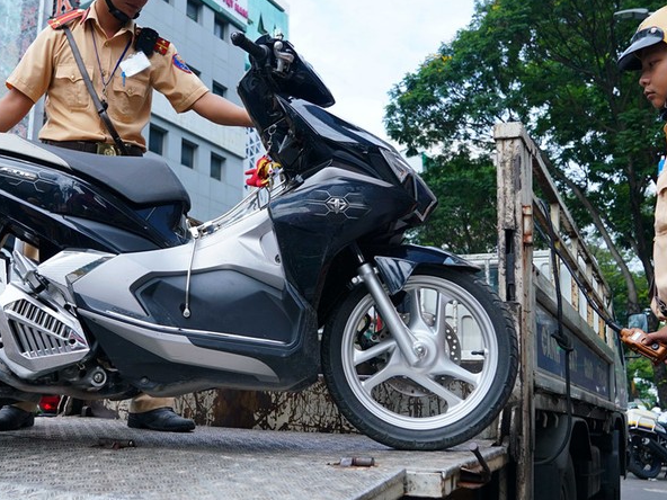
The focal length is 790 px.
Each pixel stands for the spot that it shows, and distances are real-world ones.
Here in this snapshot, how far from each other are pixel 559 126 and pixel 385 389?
1303 centimetres

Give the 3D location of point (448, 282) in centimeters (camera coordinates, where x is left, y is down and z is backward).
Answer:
(-39, 11, -265)

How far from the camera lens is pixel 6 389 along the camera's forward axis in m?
2.34

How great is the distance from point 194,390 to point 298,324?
0.38 m

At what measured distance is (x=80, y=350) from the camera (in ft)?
7.47

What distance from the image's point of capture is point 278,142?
2.78m

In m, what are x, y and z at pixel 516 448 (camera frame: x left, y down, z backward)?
(-0.65, 0.70, -2.77)

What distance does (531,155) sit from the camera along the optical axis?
316cm

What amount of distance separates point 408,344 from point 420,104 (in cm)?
1539

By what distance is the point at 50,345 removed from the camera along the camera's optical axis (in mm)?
2273

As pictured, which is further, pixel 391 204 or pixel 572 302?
pixel 572 302

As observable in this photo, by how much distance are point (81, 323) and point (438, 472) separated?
3.74ft

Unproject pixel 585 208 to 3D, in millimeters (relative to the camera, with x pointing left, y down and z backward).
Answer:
(-5021, -819, -15519)

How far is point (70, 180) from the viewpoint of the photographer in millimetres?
2465

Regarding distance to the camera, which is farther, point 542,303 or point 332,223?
point 542,303

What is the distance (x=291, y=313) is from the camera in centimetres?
247

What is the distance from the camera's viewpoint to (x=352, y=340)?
2.63 meters

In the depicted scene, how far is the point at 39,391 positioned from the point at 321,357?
87cm

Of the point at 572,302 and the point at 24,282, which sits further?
the point at 572,302

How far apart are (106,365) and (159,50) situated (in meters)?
1.42

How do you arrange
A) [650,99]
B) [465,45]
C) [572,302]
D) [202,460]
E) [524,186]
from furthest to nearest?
[465,45], [572,302], [524,186], [650,99], [202,460]

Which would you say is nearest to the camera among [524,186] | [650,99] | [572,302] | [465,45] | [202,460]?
[202,460]

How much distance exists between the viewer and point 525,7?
1477 centimetres
